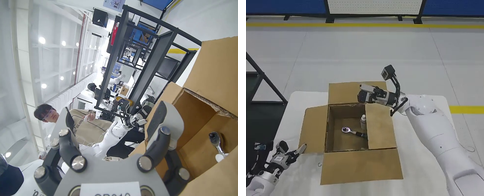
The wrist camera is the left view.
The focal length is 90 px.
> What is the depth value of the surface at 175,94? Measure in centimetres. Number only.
26.5
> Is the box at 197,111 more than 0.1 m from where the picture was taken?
yes
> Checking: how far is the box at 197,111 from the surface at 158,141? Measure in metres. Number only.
0.308
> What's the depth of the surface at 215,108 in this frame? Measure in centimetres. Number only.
15.2
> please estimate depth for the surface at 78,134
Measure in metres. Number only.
0.868
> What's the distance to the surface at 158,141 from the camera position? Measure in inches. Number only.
2.7
